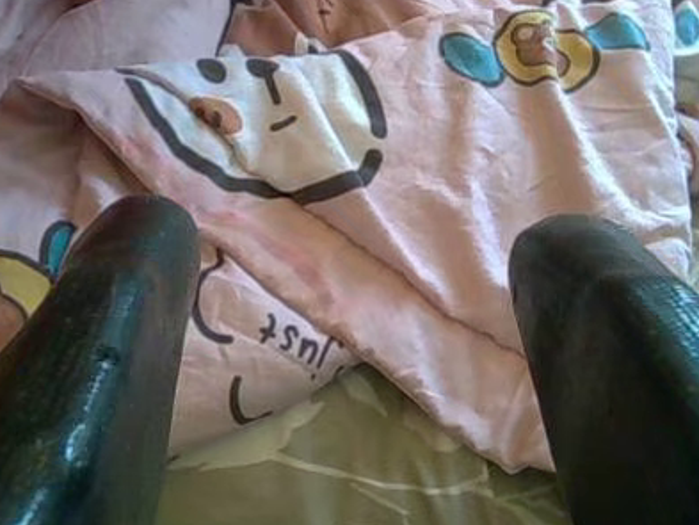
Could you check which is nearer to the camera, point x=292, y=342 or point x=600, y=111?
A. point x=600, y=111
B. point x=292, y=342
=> B. point x=292, y=342
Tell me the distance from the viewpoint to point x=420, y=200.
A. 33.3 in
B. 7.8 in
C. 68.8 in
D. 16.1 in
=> D. 16.1 in
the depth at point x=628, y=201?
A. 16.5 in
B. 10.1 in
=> A. 16.5 in
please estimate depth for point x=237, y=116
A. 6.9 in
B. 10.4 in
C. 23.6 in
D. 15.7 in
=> D. 15.7 in
